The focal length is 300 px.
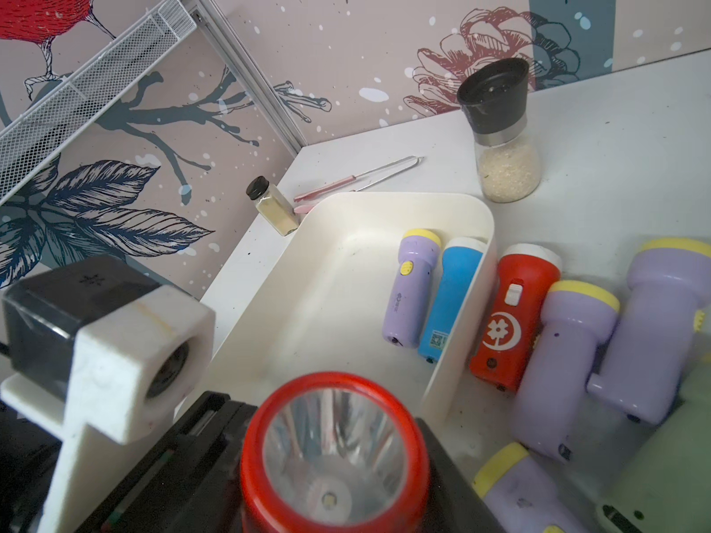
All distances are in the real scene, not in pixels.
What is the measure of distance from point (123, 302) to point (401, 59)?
0.60 metres

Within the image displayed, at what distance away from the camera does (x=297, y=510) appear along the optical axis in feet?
0.20

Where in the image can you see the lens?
(330,456)

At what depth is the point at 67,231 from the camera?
480mm

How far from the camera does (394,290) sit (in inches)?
12.91

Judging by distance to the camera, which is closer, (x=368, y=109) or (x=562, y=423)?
(x=562, y=423)

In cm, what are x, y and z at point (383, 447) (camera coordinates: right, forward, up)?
(0.7, 7.5, -4.2)

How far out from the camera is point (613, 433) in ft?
0.73

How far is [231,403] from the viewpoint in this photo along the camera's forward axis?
0.492ft

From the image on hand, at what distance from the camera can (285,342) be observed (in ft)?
1.34

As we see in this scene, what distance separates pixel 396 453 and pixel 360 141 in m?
0.63

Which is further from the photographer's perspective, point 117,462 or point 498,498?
point 498,498

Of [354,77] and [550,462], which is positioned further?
[354,77]

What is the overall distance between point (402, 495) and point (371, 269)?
1.147ft

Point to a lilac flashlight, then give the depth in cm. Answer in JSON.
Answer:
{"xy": [411, 287], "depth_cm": 31.5}

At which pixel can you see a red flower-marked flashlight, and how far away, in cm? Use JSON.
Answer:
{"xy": [509, 313], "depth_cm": 26.2}

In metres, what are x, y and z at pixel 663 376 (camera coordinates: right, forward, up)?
(0.191, 0.202, -0.064)

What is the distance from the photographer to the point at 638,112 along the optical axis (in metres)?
0.35

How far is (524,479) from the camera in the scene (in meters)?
0.20

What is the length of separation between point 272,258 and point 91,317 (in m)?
0.49
